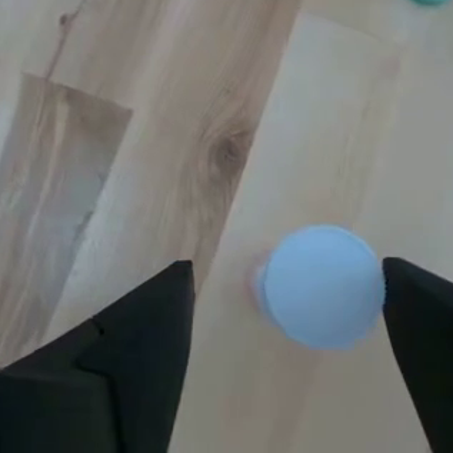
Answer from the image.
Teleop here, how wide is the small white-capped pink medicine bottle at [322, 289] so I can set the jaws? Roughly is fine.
About 3 cm

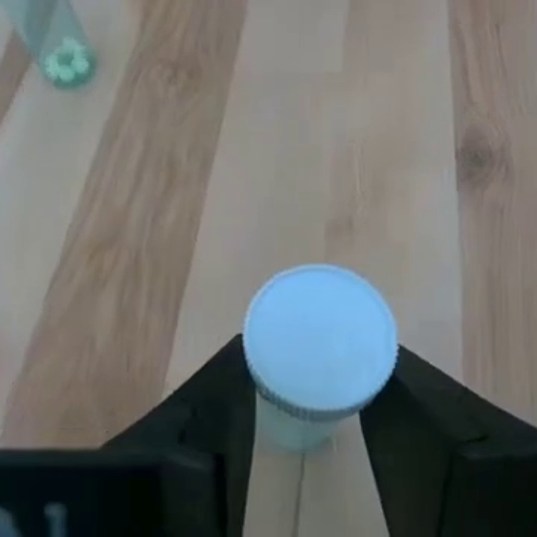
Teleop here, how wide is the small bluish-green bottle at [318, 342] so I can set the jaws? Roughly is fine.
About 3 cm

